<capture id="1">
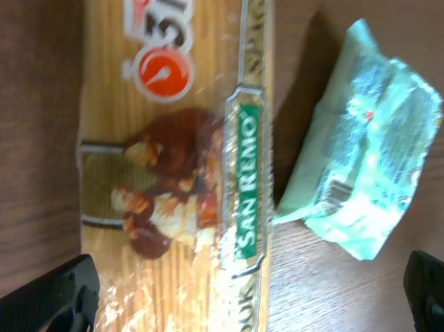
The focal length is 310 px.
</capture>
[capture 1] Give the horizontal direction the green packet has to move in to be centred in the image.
left
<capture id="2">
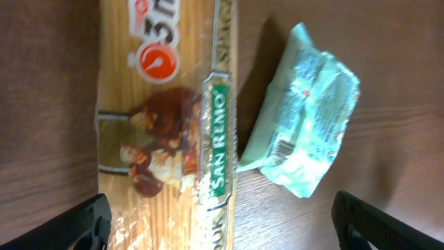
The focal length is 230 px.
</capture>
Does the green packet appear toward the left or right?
right
